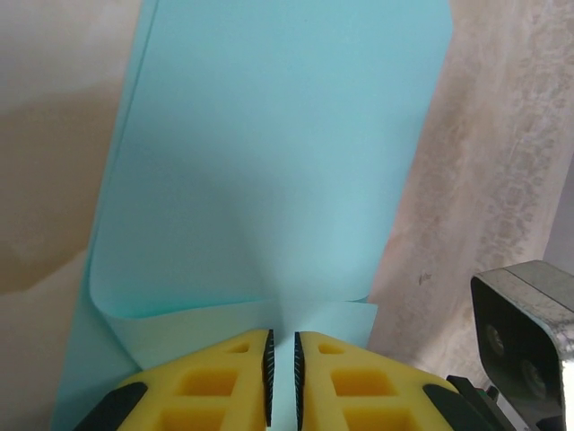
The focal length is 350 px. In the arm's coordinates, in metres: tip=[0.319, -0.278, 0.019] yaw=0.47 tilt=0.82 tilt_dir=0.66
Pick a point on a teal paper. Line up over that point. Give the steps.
Teal paper: pixel (272, 116)
Where the gripper would land: (269, 338)
Offset right in the picture ≈ 0.000 m
Offset up in the picture ≈ 0.059 m
Picture right, in the arm's axes = (cos(yaw), sin(yaw)) = (cos(0.47), sin(0.47)) = (0.892, 0.453)
Picture up, in the arm's axes = (-sin(yaw), cos(yaw)) = (-0.453, 0.892)
Move = offset right × picture right + offset up × picture up = 0.000 × (0.892, 0.453) + 0.059 × (-0.453, 0.892) = (-0.027, 0.053) m
New position = tip + move = (0.319, -0.278) + (-0.027, 0.053) = (0.292, -0.225) m
Distance to move = √((-0.027)² + 0.053²) = 0.059 m
Lined up to begin with (within 0.02 m)? 0.059 ≥ 0.02, so no
